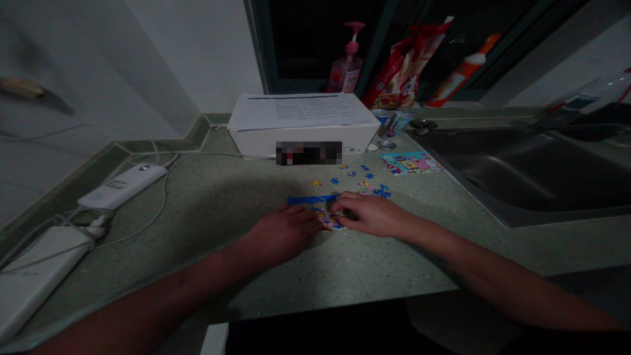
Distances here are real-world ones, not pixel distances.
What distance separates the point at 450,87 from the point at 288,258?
81.3 cm

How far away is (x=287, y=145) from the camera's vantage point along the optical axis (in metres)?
0.392

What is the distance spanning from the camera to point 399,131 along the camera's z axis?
0.485m

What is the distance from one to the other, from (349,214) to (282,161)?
9.02 inches

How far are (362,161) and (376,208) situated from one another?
23.2 centimetres

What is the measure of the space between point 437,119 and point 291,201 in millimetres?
724

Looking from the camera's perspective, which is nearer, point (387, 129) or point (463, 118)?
point (387, 129)

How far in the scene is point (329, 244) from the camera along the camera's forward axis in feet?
0.932

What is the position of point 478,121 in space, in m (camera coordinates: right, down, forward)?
(0.652, -0.296, 0.651)

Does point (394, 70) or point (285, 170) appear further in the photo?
point (394, 70)

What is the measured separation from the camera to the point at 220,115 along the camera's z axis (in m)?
0.511

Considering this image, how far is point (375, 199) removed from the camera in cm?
26.8

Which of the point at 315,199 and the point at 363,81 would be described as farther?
the point at 363,81

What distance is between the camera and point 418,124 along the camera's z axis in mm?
576

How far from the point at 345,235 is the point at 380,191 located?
16.1 centimetres

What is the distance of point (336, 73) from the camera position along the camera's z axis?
452mm

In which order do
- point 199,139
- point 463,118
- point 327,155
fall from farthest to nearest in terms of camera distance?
1. point 463,118
2. point 199,139
3. point 327,155

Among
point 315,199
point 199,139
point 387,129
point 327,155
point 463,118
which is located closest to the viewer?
point 315,199

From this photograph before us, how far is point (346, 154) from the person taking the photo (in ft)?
1.484

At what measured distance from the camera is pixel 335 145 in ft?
1.320

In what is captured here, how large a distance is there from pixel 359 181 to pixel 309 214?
196mm

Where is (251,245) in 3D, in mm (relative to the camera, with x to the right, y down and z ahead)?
(-89, 123, 209)

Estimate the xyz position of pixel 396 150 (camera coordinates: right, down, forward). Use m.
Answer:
(0.251, -0.109, 0.490)
